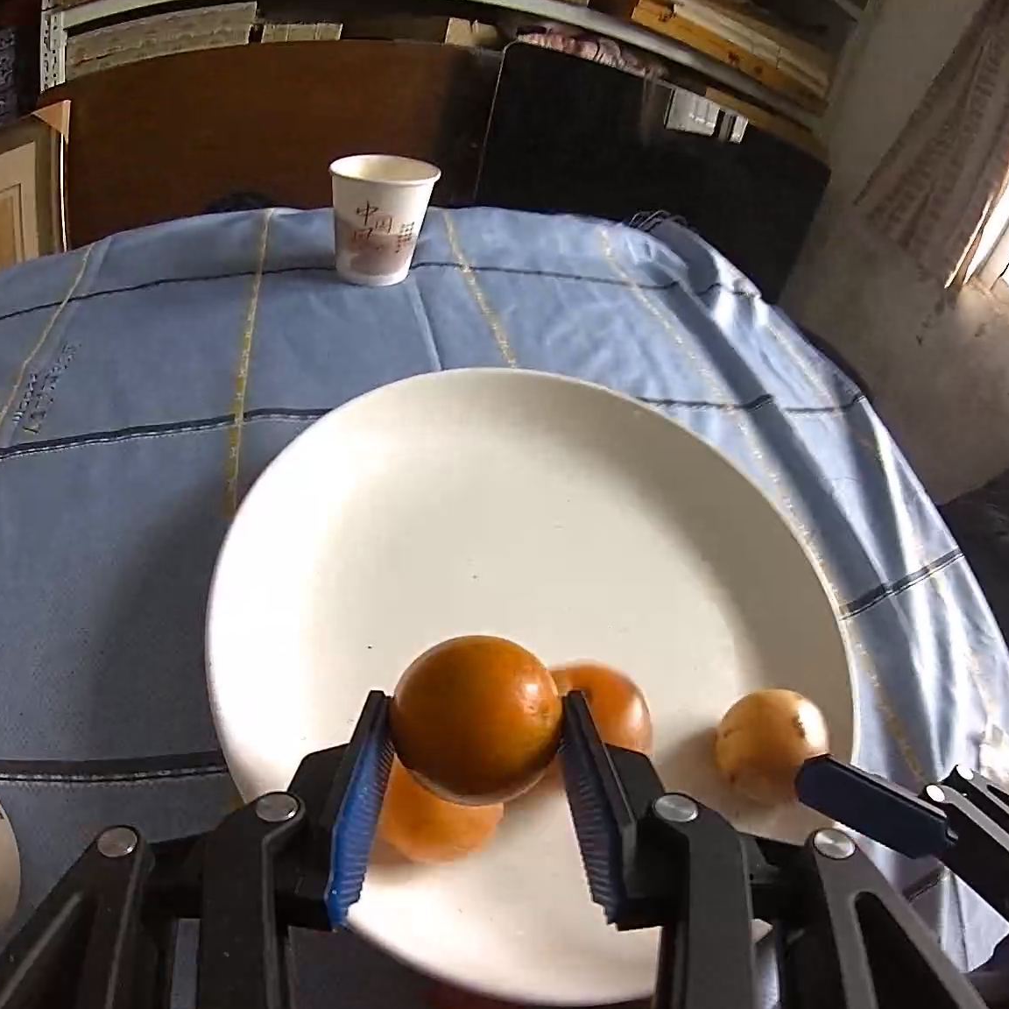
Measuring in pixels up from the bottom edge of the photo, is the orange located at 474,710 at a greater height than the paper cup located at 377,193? No.
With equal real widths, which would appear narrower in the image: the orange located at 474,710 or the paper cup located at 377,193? The paper cup.
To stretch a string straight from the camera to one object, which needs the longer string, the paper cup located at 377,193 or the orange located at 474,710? The paper cup.
